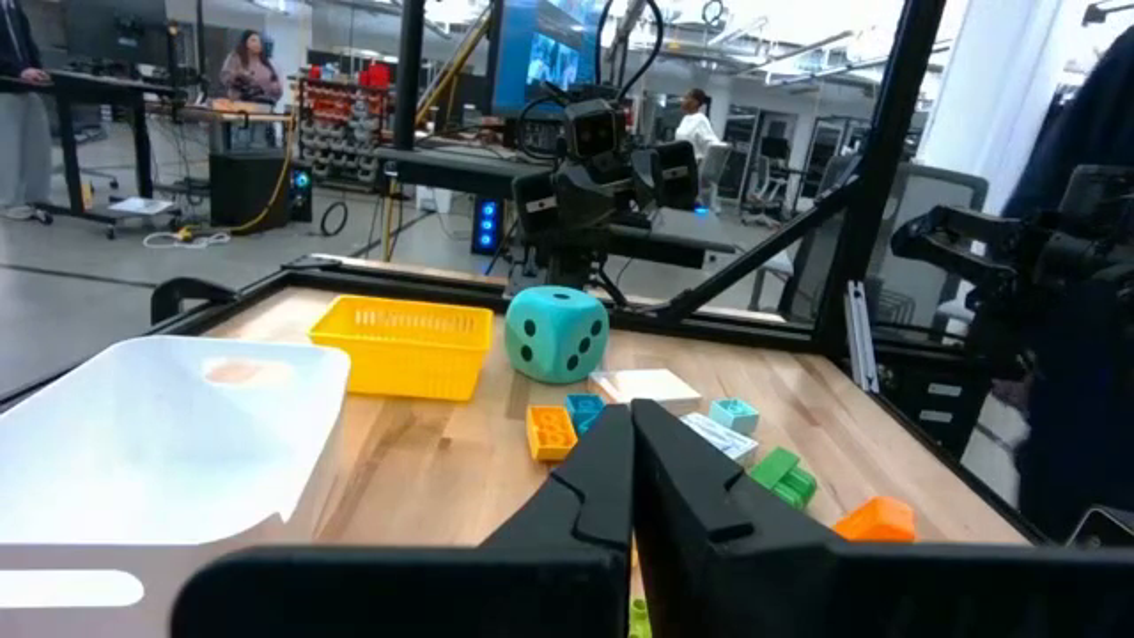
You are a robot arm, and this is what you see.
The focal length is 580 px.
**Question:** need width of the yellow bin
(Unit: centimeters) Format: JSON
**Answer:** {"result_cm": 14.3}

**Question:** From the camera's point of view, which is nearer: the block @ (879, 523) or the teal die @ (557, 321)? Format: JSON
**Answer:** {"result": "block"}

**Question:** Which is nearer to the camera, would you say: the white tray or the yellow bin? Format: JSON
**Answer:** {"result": "white tray"}

